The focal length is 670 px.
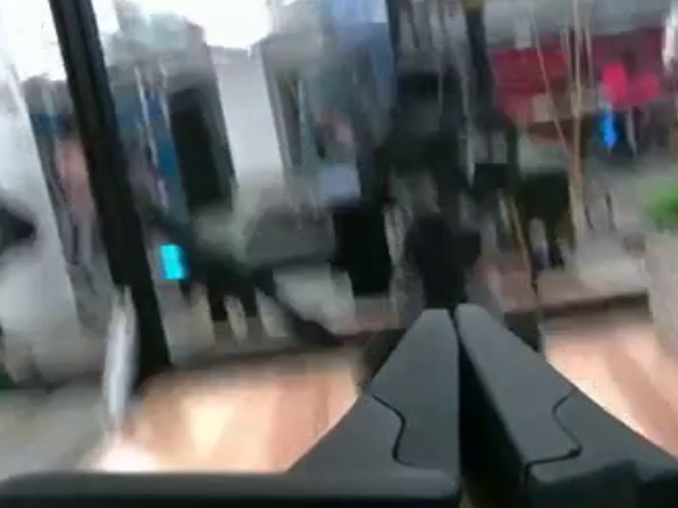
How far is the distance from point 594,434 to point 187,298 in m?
0.84

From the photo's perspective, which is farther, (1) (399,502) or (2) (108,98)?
(2) (108,98)

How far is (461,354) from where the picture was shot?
90mm

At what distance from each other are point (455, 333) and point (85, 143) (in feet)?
2.60

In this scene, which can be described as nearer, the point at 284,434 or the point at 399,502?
the point at 399,502

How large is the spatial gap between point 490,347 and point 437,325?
0.01 metres

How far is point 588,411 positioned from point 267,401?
75.5cm

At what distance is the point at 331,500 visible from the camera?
3.5 centimetres

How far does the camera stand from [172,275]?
859mm

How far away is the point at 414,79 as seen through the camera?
615 millimetres

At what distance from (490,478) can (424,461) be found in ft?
0.07

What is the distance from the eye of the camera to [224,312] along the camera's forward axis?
34.96 inches

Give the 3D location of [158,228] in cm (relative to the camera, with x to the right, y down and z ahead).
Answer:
(-22.2, -3.3, 84.0)

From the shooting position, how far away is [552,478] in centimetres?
6.0

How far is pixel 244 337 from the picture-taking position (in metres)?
0.90

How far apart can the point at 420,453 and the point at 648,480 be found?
0.02m

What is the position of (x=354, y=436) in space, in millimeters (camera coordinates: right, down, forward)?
(2, 17, 65)

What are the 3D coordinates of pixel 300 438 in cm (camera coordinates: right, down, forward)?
(-3.8, 19.0, 70.2)

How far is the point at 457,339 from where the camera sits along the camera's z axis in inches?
3.66

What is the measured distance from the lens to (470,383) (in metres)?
0.09
